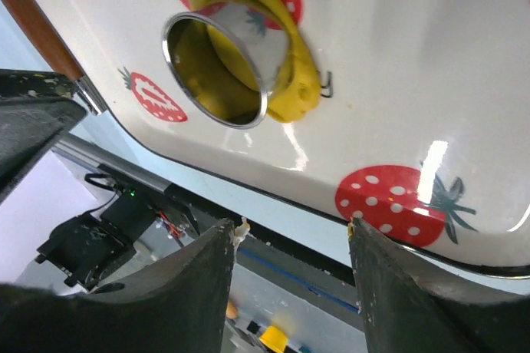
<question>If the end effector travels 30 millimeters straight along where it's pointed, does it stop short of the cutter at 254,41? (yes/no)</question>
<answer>Yes</answer>
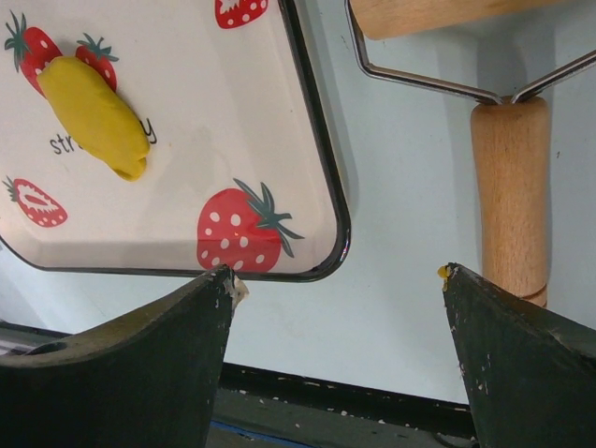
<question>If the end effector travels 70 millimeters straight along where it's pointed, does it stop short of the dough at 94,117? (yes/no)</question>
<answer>Yes</answer>
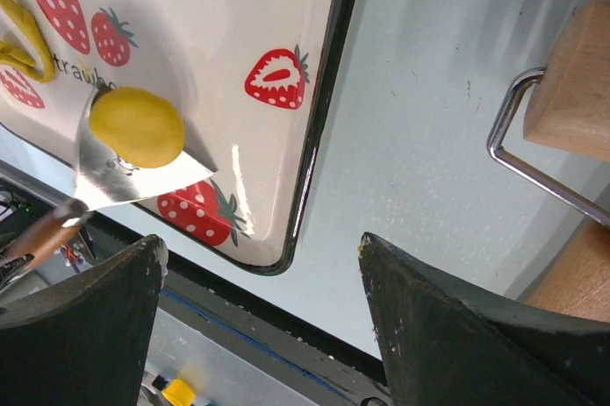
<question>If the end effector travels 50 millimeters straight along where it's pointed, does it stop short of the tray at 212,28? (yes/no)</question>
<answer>Yes</answer>
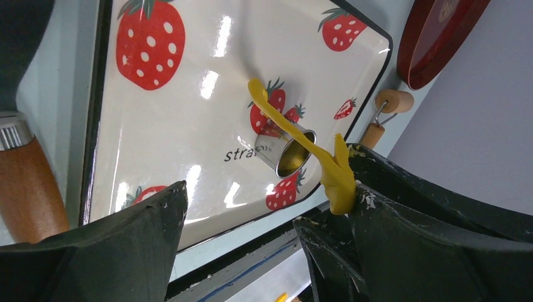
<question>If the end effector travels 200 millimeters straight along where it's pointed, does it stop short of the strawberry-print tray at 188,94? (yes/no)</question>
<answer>No</answer>
